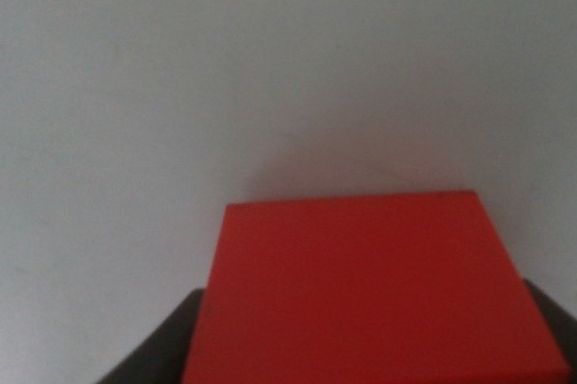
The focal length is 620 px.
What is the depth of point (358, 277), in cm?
10.2
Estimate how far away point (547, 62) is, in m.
0.119
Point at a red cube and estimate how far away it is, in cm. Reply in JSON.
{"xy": [371, 324], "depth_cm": 9.2}
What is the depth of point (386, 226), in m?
0.116
